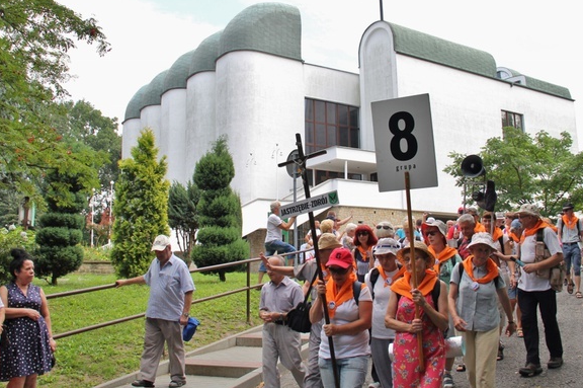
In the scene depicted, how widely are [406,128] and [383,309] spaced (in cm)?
168

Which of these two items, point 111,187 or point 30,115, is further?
point 111,187

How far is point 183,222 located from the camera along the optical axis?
2720 centimetres

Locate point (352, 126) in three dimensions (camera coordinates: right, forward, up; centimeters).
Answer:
(367, 3677, 406)

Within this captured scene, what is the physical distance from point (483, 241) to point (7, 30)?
26.8ft

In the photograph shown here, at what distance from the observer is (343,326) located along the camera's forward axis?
16.7 feet

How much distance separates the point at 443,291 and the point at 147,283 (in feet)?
15.5

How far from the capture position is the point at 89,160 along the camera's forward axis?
1005 centimetres

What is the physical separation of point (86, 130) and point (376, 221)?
56.5 meters

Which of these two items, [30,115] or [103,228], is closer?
[30,115]

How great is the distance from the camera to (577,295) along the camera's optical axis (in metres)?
12.8

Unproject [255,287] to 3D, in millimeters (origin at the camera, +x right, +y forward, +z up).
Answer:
(-662, 11456, -1715)

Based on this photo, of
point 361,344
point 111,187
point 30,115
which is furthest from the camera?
point 111,187

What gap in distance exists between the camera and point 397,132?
5.49 metres

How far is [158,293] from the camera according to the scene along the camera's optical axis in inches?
322

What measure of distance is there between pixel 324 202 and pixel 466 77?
33.5 m

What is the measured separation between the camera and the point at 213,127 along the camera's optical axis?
3593 centimetres

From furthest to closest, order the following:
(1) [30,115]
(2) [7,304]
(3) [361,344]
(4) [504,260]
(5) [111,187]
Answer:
(5) [111,187] > (1) [30,115] > (4) [504,260] > (2) [7,304] > (3) [361,344]

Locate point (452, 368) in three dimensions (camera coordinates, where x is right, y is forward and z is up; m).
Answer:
(2.06, 7.94, -2.22)

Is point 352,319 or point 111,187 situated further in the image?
point 111,187

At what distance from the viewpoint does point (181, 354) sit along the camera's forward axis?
8.19 metres

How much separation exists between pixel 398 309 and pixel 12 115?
764cm

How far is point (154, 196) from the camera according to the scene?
16.8 meters
